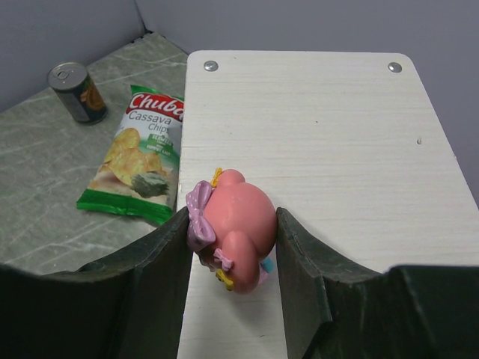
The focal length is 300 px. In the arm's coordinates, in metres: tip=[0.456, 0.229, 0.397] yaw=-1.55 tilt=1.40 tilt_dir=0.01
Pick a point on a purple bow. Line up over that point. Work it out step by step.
Purple bow: pixel (202, 235)
Where the gripper would land: (234, 214)
Error right in the image: about -0.012 m
Error up in the image: about -0.019 m
Image right, in the arm's axes = (cos(yaw), sin(yaw)) = (cos(-1.55), sin(-1.55)) = (0.021, -1.000)
Image up, in the arm's axes = (-sin(yaw), cos(yaw)) = (1.000, 0.021)
Move = error right * image right + error up * image up = -0.012 * (0.021, -1.000) + (-0.019) * (1.000, 0.021) = (-0.019, 0.012) m
Goal = tip + move = (0.456, 0.229) + (-0.019, 0.012) = (0.437, 0.241) m
Distance to move = sqrt((-0.019)^2 + 0.012^2) = 0.022 m
Lined up already (within 0.02 m)? 0.022 >= 0.02, so no
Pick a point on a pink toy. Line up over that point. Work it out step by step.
Pink toy: pixel (232, 229)
Where the gripper would land: (234, 214)
Error right in the image: about 0.000 m
Error up in the image: about -0.016 m
Image right, in the arm's axes = (cos(yaw), sin(yaw)) = (cos(-1.55), sin(-1.55)) = (0.021, -1.000)
Image up, in the arm's axes = (-sin(yaw), cos(yaw)) = (1.000, 0.021)
Move = error right * image right + error up * image up = 0.000 * (0.021, -1.000) + (-0.016) * (1.000, 0.021) = (-0.016, 0.000) m
Goal = tip + move = (0.456, 0.229) + (-0.016, 0.000) = (0.440, 0.229) m
Distance to move = sqrt((-0.016)^2 + 0.000^2) = 0.016 m
Lined up already (within 0.02 m)? 0.016 < 0.02, so yes
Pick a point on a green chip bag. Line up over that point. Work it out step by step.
Green chip bag: pixel (135, 179)
Where the gripper would land: (234, 214)
Error right in the image: about -0.167 m
Error up in the image: about 0.186 m
Image right, in the arm's axes = (cos(yaw), sin(yaw)) = (cos(-1.55), sin(-1.55)) = (0.021, -1.000)
Image up, in the arm's axes = (-sin(yaw), cos(yaw)) = (1.000, 0.021)
Move = error right * image right + error up * image up = -0.167 * (0.021, -1.000) + 0.186 * (1.000, 0.021) = (0.182, 0.171) m
Goal = tip + move = (0.456, 0.229) + (0.182, 0.171) = (0.638, 0.400) m
Distance to move = sqrt(0.182^2 + 0.171^2) = 0.250 m
Lined up already (within 0.02 m)? 0.250 >= 0.02, so no
